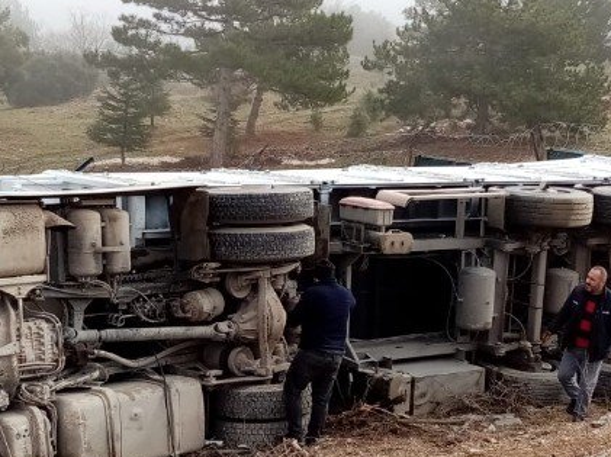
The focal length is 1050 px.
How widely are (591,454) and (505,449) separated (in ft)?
2.18

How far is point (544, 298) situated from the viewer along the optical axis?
980cm

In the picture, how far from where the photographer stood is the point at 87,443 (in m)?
6.77

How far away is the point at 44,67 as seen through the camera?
45.3 m

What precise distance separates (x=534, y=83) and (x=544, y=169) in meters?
16.5

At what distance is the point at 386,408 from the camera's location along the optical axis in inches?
346

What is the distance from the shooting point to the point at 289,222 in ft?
25.8

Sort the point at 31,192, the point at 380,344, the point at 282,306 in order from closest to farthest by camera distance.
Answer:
the point at 31,192, the point at 282,306, the point at 380,344

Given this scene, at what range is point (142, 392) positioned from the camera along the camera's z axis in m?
7.17

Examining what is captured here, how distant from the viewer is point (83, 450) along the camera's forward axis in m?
6.75

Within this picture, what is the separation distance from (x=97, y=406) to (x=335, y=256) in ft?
9.51

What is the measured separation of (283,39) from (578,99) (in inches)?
312

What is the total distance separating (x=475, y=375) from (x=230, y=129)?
2230 centimetres

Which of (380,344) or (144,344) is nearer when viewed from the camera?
(144,344)

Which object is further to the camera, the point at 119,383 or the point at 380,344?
the point at 380,344

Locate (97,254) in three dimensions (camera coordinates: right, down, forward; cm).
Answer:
(-140, 18, 706)

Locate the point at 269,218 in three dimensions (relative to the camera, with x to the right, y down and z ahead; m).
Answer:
(-0.27, -0.07, 7.63)

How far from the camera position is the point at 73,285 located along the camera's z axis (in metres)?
7.20

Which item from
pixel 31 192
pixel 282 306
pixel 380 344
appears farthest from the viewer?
pixel 380 344

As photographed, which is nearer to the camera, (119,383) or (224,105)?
(119,383)

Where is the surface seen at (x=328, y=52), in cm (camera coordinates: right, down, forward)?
(61, -460, 2791)

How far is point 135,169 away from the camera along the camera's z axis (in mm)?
28340

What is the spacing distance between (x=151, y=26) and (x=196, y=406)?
78.7ft
